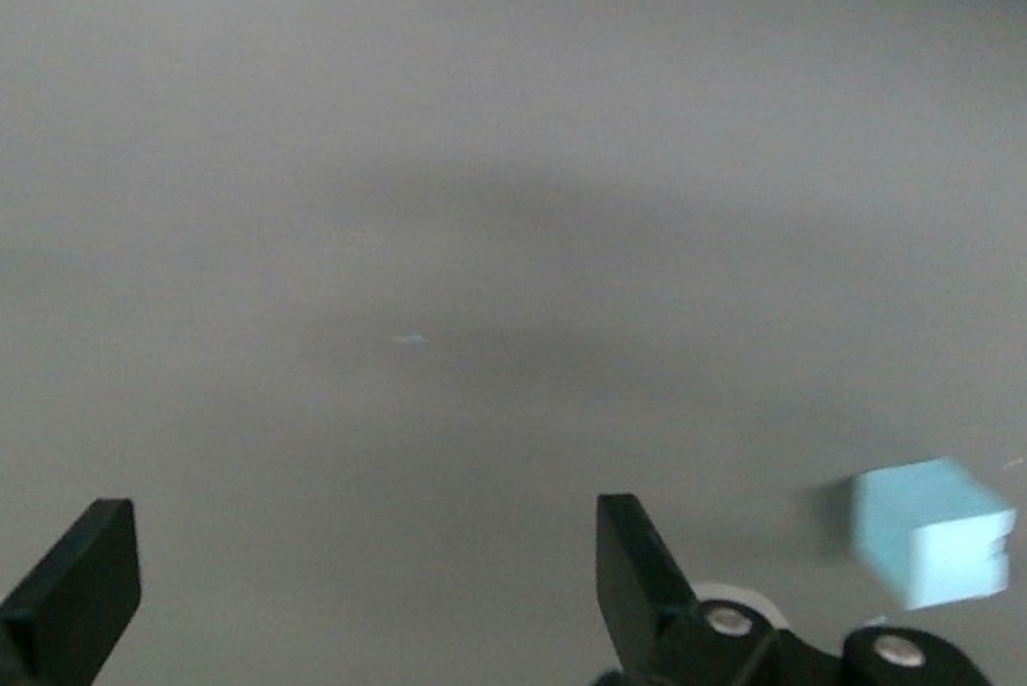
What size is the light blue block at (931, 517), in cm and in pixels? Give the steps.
Physical span ≈ 8.5 cm
Opposite edges: (922, 462), (946, 600)
Span in the image = √((946 - 922)² + (600 - 462)²) = 140 px
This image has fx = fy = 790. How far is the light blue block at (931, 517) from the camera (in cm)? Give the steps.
Depth = focal length · physical span / span in the image = 790 · 8.5 / 140 = 48.0 cm
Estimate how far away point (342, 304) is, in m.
0.468
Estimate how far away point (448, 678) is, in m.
0.554
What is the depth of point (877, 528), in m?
0.520
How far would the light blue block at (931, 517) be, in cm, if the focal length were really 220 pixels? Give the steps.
Depth = focal length · physical span / span in the image = 220 · 8.5 / 140 = 13.4 cm
